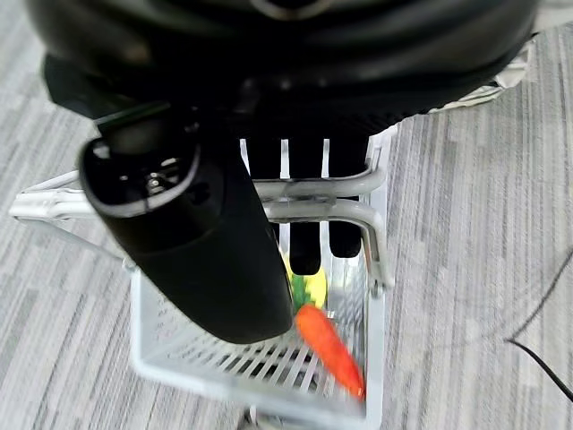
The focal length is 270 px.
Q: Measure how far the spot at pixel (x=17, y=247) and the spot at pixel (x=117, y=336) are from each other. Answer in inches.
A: 15.4 in
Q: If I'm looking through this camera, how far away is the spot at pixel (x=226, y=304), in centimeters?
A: 7.2 cm
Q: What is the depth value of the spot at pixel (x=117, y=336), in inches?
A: 25.7 in
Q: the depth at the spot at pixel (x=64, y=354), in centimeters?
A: 64.7 cm
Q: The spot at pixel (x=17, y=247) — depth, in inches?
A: 28.7 in
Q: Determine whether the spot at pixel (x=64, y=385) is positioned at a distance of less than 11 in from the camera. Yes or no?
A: No
